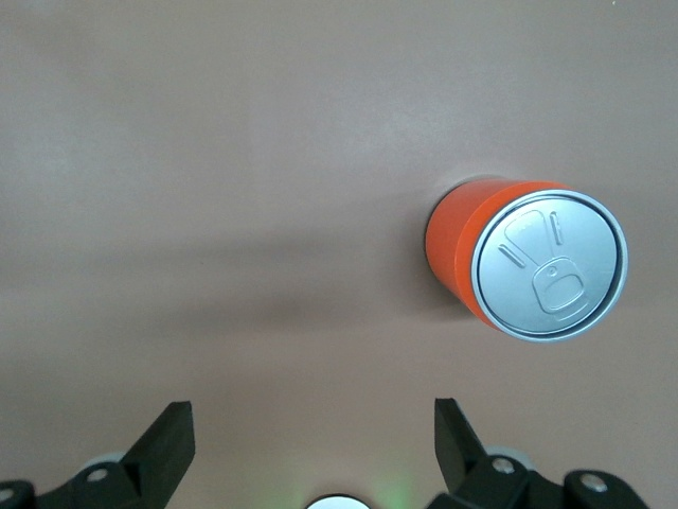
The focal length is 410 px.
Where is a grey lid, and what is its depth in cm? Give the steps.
Pixel: (549, 267)
Edge pixels: (493, 322), (606, 209)
Span in the image = √((606 - 493)² + (322 - 209)²) = 160 px
Physical span ≈ 16.3 cm
Distance = focal length × physical span / span in the image = 410 × 16.3 / 160 = 41.8 cm
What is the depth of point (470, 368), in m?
0.669
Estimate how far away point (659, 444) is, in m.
0.692
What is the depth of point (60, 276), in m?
0.647
